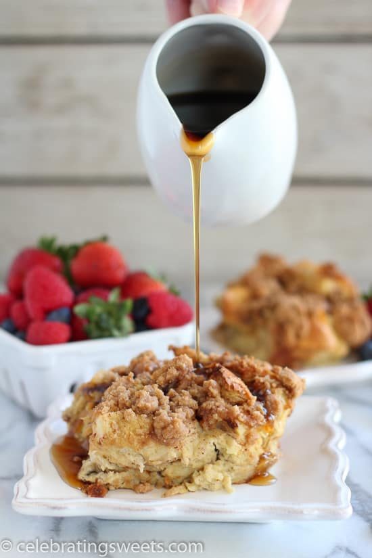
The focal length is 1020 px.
Q1. length the white rectangular plate at 248,504 please
Reply in plain English.
A1. It comes to about 0.147 m.

Q2. open gripper how much for the white ceramic pitcher? Reply in plain English.
A2. That'd be about 0.076 m.

Q3. Not the length, the width: how wide is the strawberry at 98,266? Reply in plain English.
A3. Something like 0.032 m.

Q4. Who's closer to the camera, the white ceramic pitcher or the strawberry at 98,266? Reply in plain English.
A4. The closer one is the white ceramic pitcher.

